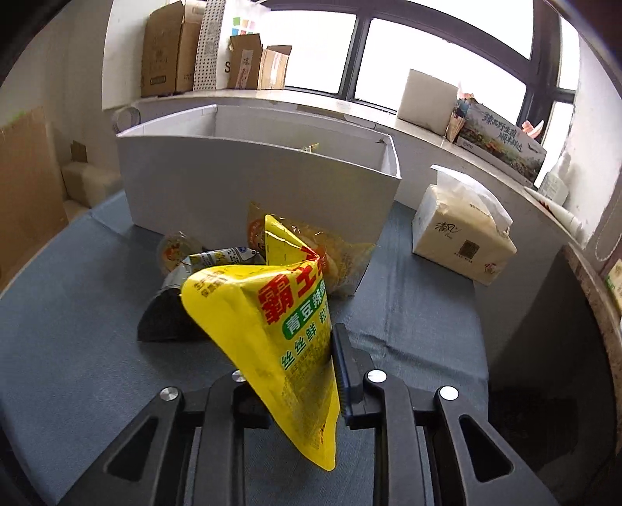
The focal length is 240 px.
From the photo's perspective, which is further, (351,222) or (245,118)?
(245,118)

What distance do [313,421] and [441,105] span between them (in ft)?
2.601

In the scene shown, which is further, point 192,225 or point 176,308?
point 192,225

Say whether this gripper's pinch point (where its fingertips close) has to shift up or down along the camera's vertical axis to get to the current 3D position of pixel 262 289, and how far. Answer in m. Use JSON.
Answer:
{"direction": "up", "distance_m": 0.031}

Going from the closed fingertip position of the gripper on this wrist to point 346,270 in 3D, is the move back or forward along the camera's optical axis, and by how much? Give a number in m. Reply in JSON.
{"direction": "forward", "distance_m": 0.059}

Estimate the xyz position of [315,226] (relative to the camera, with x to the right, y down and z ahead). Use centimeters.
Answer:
(0.7, -3.3, 18.1)

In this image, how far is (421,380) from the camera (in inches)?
6.59

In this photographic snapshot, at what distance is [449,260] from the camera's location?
0.895ft

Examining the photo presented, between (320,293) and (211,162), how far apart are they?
5.62 inches

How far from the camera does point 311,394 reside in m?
0.090

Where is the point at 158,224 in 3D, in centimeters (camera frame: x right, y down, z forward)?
(-17.0, -5.1, 23.3)

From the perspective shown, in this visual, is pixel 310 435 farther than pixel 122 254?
No

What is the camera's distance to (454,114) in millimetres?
457

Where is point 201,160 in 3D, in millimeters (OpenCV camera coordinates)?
(-85, -89, 167)

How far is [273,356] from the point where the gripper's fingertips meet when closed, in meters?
0.061

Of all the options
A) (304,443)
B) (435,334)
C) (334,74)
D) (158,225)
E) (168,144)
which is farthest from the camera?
(334,74)

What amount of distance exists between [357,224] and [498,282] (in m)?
0.445

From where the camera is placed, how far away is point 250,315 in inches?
2.51

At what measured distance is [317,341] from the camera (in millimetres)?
94

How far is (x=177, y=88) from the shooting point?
54.7 centimetres

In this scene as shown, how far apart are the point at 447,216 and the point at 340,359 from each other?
9.30 inches

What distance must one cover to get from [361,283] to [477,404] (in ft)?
0.565

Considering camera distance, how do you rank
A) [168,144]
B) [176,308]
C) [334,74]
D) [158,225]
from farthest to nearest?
[334,74], [158,225], [168,144], [176,308]

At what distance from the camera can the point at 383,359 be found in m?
0.179

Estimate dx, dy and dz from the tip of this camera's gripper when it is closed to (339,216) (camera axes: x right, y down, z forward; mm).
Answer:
(23, -75, 41)

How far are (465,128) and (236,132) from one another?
1.941 ft

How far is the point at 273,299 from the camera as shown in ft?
0.234
